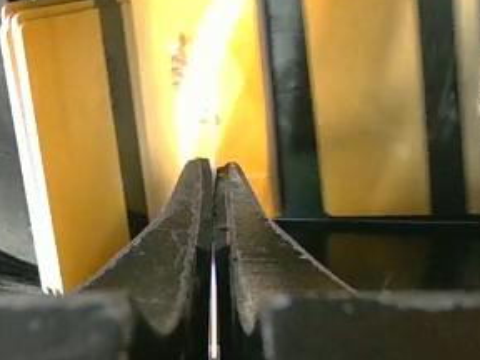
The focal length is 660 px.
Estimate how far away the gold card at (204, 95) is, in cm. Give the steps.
True span ≈ 4.8 cm
Endpoints: (134, 102), (267, 90)
Apparent span = sqrt((267 - 134)^2 + (102 - 90)^2) = 134 px
Depth = focal length * true span / apparent span = 660 * 4.8 / 134 = 23.6 cm
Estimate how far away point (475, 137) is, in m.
0.213
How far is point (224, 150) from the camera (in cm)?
23.2
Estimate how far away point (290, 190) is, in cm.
23.4
